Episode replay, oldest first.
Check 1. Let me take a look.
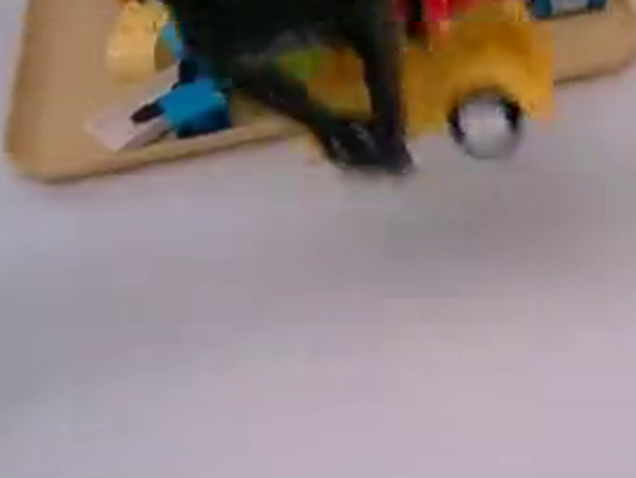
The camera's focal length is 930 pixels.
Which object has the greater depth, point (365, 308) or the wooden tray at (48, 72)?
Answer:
the wooden tray at (48, 72)
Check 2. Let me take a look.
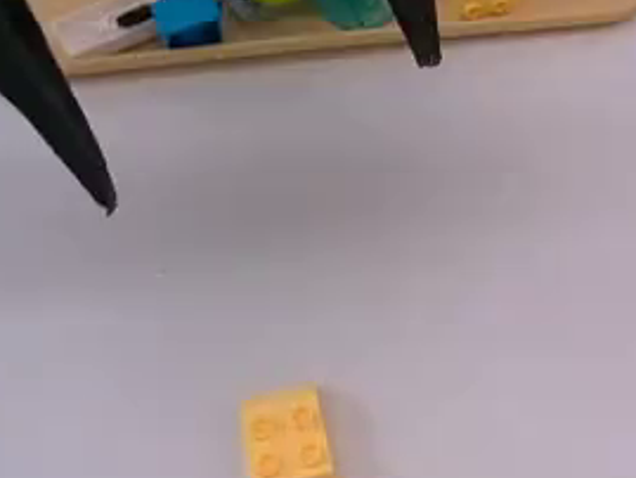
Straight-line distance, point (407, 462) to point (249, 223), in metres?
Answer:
roughly 0.145m
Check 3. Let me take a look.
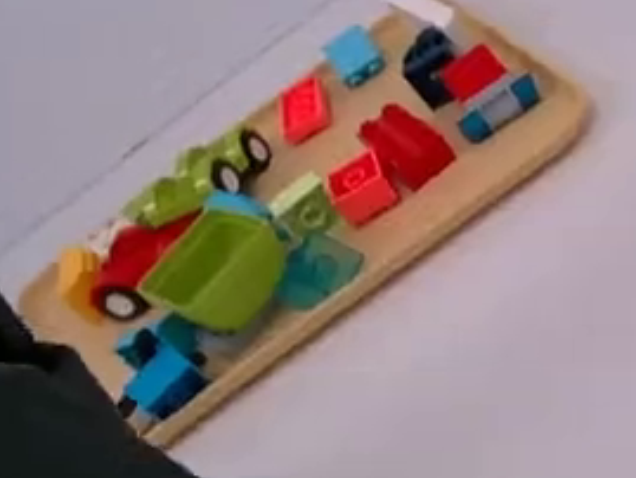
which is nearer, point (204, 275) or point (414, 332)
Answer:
point (414, 332)
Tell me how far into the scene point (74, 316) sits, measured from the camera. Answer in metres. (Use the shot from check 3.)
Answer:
roughly 0.656m
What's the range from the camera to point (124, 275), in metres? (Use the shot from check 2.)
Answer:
roughly 0.444m
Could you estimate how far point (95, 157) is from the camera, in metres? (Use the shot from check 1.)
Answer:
roughly 0.546m
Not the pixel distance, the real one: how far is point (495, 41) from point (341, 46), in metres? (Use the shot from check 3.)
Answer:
roughly 0.125m
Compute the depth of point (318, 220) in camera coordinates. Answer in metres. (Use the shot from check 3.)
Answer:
roughly 0.528m
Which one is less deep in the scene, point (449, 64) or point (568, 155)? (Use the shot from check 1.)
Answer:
point (449, 64)
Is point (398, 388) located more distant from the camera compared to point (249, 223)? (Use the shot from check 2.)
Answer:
nope
